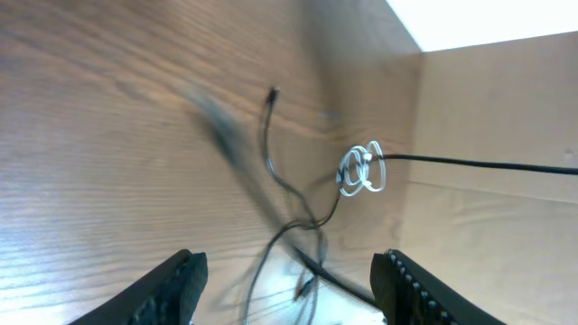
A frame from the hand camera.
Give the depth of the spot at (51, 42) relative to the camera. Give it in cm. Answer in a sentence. I'd say 21.2 cm.
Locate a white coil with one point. (362, 170)
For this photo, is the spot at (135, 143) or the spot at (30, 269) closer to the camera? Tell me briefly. Should be the spot at (30, 269).
